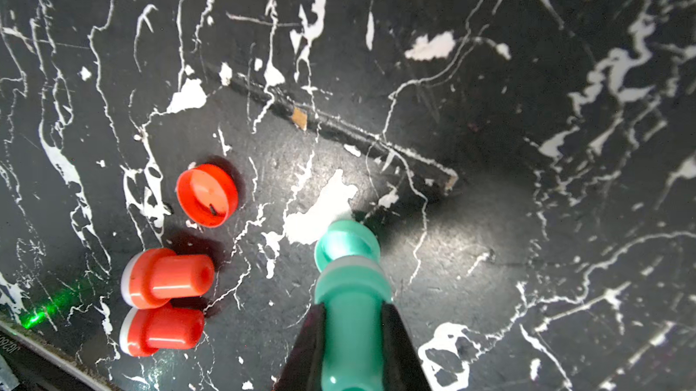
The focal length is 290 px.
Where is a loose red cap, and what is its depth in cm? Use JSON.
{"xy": [206, 195], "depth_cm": 13.4}
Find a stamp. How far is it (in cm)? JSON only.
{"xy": [352, 350], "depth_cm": 7.4}
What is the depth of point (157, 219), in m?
0.151
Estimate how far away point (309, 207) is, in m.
0.124
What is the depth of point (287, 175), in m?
0.122
